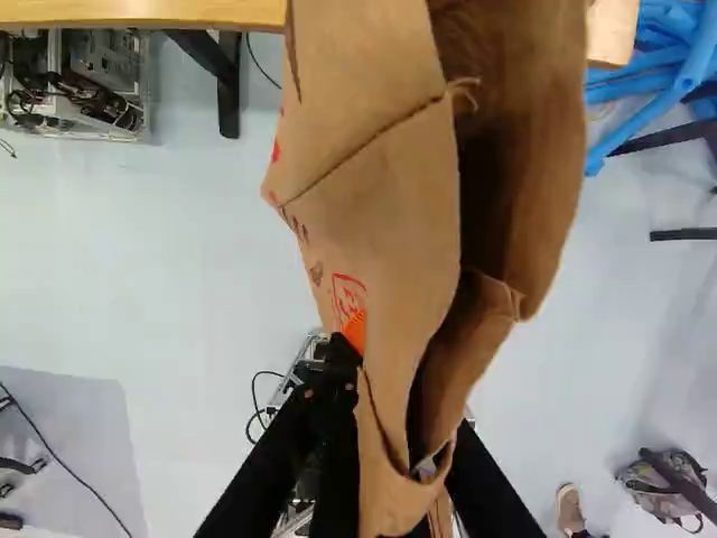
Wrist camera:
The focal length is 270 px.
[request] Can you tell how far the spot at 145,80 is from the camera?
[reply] The spot at 145,80 lies at roughly 39.4 inches from the camera.
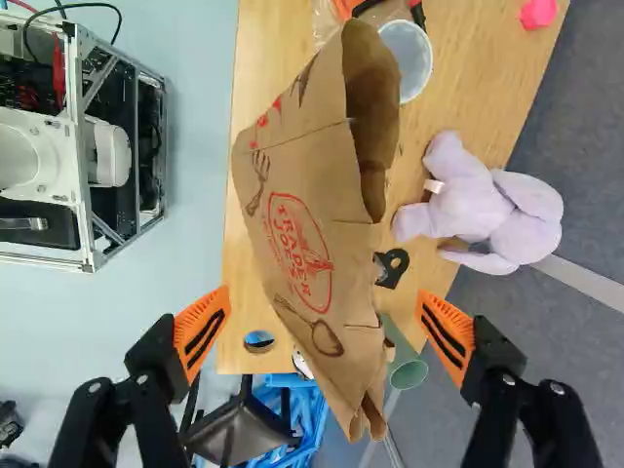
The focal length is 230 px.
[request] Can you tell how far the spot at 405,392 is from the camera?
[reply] The spot at 405,392 lies at roughly 33.0 inches from the camera.
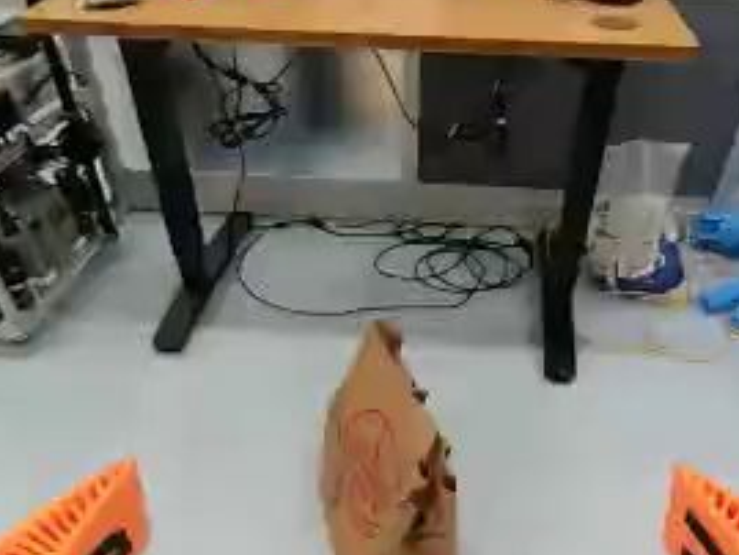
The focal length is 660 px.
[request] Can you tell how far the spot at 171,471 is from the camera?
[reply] The spot at 171,471 lies at roughly 48.9 inches from the camera.
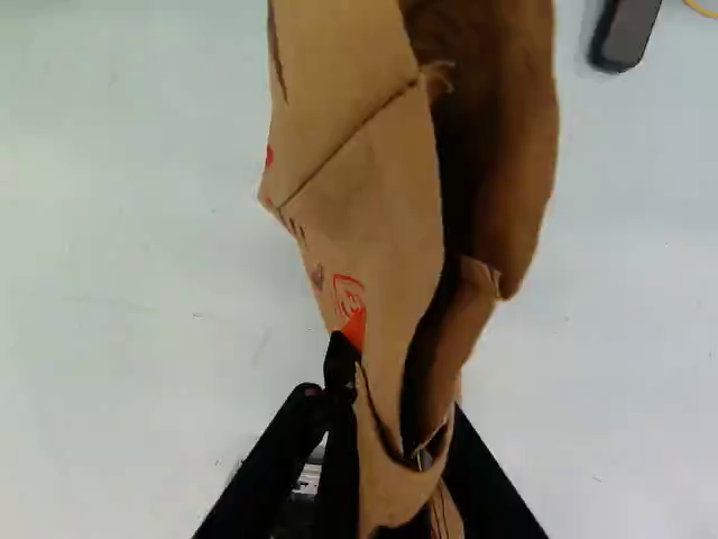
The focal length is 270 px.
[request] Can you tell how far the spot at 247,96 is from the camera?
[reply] The spot at 247,96 lies at roughly 16.3 inches from the camera.
